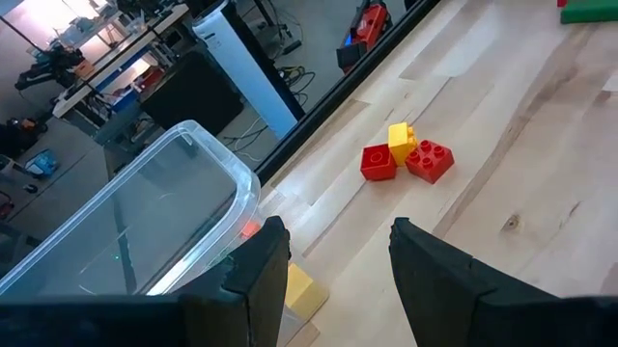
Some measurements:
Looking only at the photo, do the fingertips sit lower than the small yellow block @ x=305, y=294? no
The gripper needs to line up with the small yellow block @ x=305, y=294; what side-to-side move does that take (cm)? left 1.6
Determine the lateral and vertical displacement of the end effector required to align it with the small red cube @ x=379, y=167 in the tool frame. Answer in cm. right 5.7 and down 4.4
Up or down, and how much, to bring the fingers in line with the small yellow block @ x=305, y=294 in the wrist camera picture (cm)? down 12.9
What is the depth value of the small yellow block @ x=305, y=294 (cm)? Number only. 26.5
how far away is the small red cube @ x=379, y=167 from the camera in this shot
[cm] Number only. 31.7
